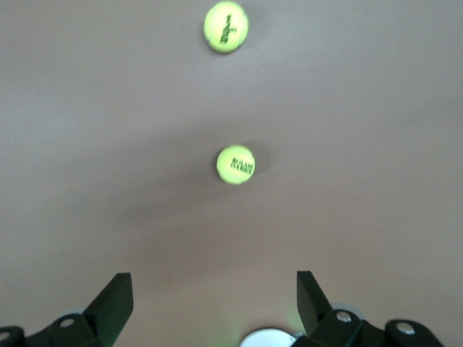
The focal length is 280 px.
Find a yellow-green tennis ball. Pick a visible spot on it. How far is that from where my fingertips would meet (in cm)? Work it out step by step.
Where the fingertips would meet: pixel (214, 276), depth ≈ 16.4 cm
Yellow-green tennis ball: pixel (235, 160), depth ≈ 48.7 cm
Ahead = object depth - fingertip depth = 48.7 - 16.4 = 32.3 cm
Right of the fingertips ≈ 1.5 cm
Down from the fingertips ≈ -8.4 cm
Distance = sqrt(ahead^2 + right^2 + down^2) = sqrt(32.3^2 + 1.5^2 + (-8.4)^2) = 33.4 cm
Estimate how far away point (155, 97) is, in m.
0.502
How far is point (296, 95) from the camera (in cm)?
50.8
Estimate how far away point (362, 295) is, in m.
0.650
